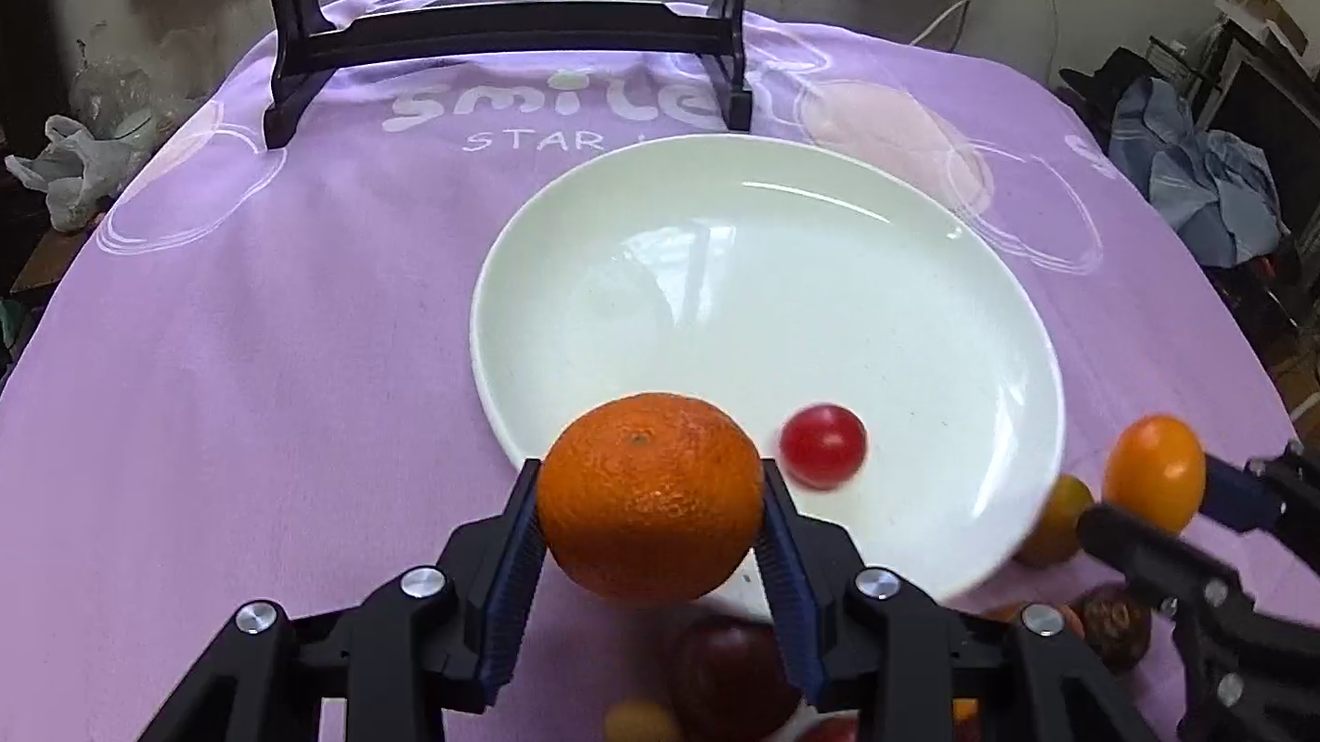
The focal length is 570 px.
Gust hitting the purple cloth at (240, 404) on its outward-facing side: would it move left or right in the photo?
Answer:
Right.
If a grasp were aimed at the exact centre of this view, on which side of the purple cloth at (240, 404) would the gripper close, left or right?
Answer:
Right.
